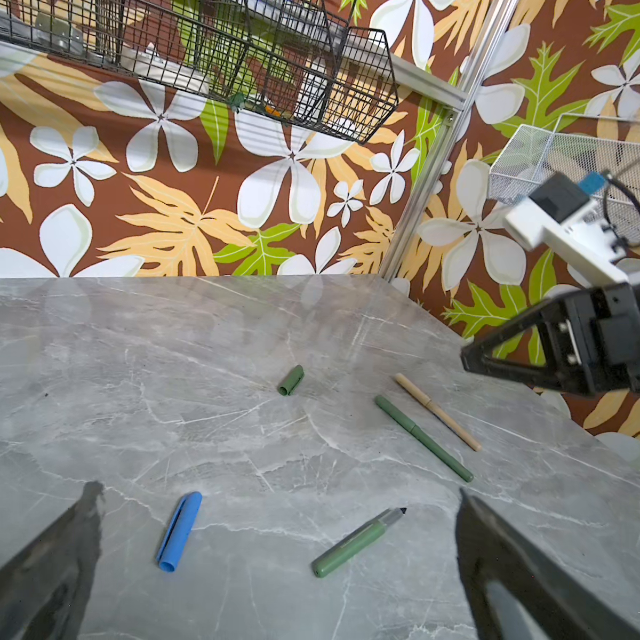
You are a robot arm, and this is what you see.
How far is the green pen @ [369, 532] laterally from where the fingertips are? Right 86 millimeters.
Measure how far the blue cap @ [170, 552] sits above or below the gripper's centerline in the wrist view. Down 178 millimeters.
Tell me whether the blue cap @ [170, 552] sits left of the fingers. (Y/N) Y.
